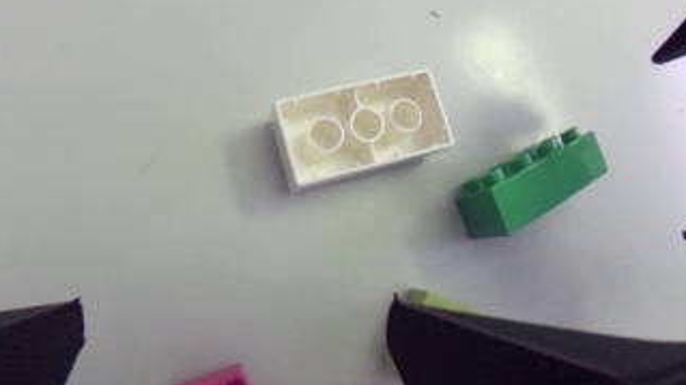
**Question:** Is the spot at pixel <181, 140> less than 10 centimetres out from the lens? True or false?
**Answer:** false

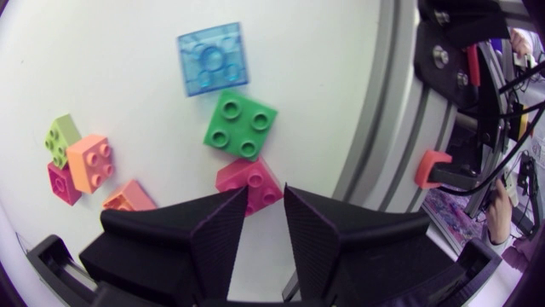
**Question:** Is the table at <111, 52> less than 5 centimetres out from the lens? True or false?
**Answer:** false

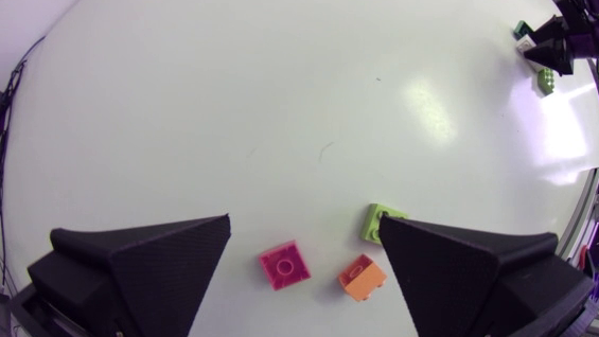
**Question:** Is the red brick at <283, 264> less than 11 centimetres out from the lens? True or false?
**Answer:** false

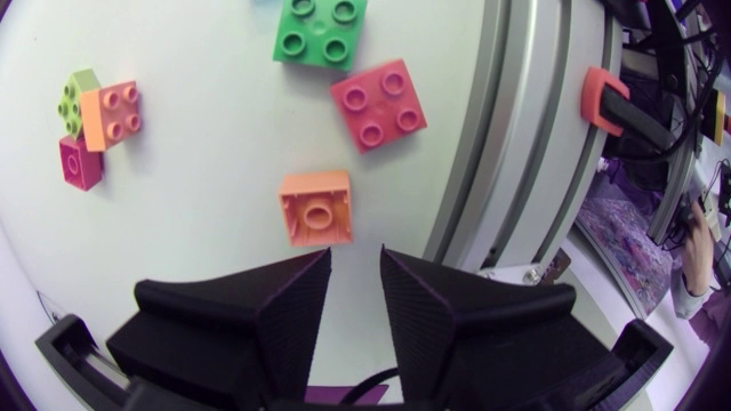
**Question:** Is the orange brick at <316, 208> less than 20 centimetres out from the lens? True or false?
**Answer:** true

